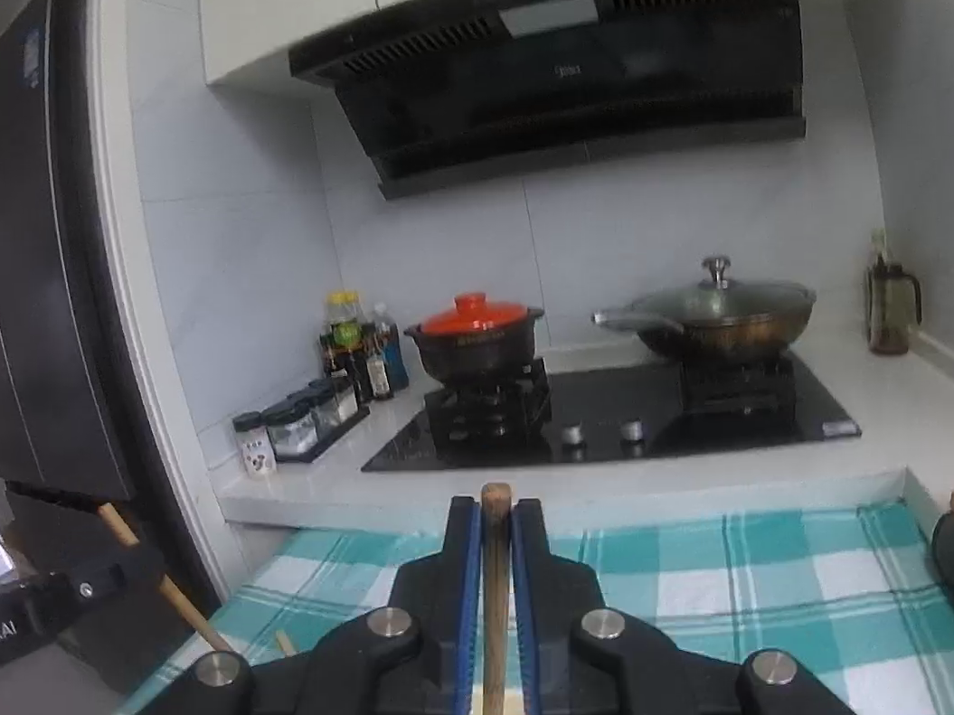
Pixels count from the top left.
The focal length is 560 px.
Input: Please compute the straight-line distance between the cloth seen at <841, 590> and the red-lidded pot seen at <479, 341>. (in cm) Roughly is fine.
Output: 64 centimeters
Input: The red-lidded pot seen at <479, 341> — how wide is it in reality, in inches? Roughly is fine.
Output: 8 inches
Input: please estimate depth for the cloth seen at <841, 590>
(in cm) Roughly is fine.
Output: 45 centimeters
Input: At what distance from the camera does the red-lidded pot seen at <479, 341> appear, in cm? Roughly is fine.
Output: 90 centimeters
